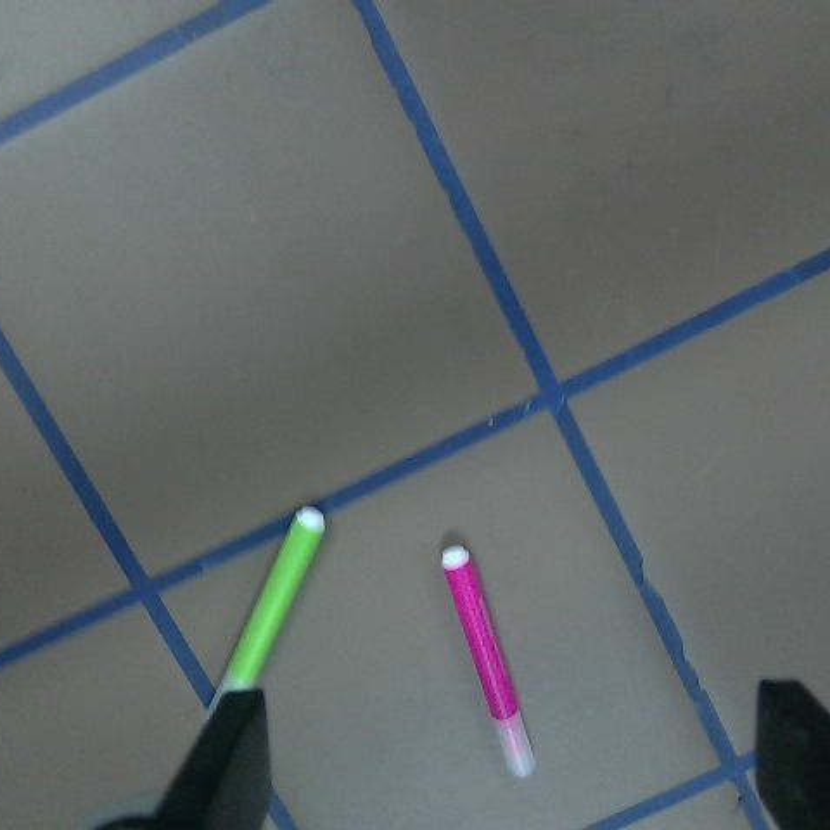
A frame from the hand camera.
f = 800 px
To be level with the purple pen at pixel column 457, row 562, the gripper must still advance 25.6 centimetres.
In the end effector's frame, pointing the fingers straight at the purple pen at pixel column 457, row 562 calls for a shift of 0.8 centimetres to the left and 4.8 centimetres down.
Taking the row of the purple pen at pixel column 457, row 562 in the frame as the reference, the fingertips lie below it.
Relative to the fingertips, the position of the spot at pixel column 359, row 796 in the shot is lower.
